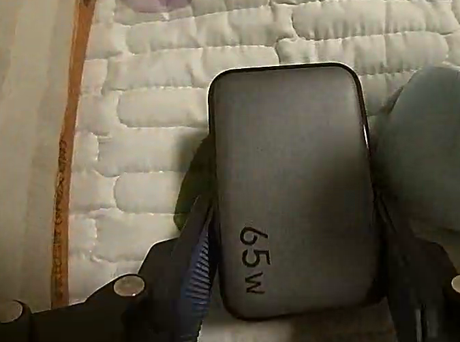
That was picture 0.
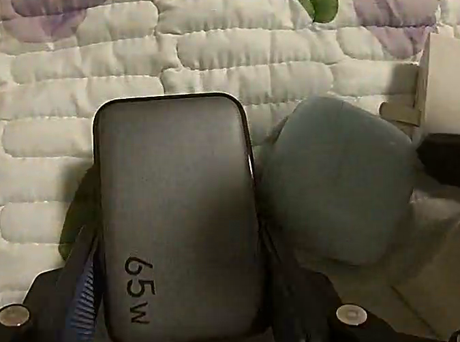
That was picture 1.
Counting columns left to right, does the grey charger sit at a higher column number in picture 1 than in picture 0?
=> No
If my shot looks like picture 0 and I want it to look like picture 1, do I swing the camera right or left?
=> Right
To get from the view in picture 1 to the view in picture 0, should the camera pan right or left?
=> Left
